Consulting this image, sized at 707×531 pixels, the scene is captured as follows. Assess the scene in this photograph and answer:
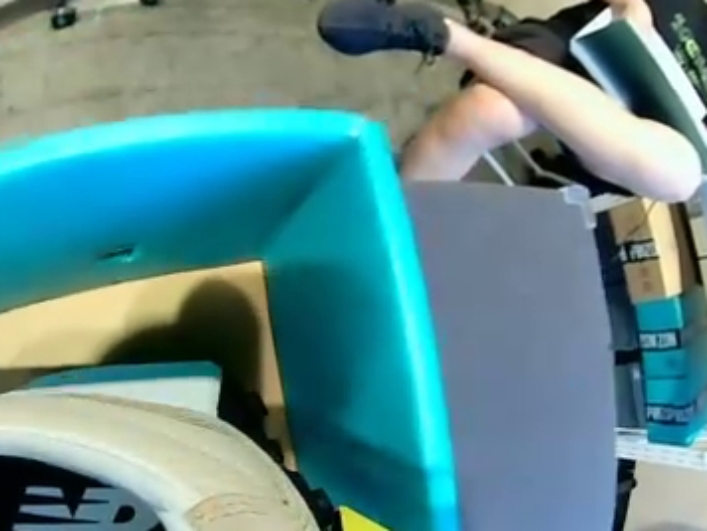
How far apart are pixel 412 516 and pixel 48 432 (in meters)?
0.097

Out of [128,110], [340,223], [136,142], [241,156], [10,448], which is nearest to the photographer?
[10,448]

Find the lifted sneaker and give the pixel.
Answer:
(46, 524)

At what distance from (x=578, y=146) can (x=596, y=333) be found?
0.406m

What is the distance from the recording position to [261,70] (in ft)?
3.772

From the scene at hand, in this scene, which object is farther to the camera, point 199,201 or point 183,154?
point 199,201

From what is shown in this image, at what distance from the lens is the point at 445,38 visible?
623 mm

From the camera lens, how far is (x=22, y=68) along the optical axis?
0.874 meters

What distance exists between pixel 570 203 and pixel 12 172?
0.414 metres

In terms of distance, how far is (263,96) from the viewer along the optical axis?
3.700 feet

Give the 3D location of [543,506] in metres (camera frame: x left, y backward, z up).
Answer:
(-0.167, -0.283, -0.190)

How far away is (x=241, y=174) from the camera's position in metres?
0.116

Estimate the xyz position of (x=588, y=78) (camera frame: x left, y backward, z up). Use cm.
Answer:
(-53.1, -77.6, 45.1)

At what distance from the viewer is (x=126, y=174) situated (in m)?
0.094

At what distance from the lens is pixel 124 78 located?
0.987 m

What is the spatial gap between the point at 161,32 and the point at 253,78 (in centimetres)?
34.8

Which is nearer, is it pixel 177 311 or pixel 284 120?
pixel 284 120

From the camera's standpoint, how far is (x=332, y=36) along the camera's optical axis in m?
0.602
